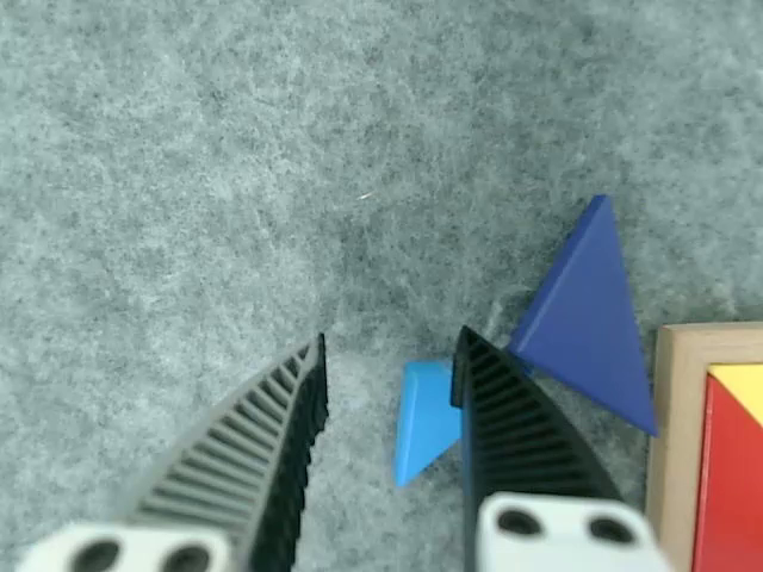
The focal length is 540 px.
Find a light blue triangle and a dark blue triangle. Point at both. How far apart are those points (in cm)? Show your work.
Light blue triangle: pixel (425, 417), depth: about 14.8 cm
Dark blue triangle: pixel (589, 310), depth: about 14.0 cm
Offset in the image plane: about 5.1 cm
Depth offset = 14.8 - 14.0 = 0.8 cm
Straight-line distance = sqrt(offset in the image plane^2 + depth offset^2) = sqrt(5.1^2 + 0.8^2) = 5.2 cm
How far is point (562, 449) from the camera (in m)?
0.091
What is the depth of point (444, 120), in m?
0.141
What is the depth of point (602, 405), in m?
0.144
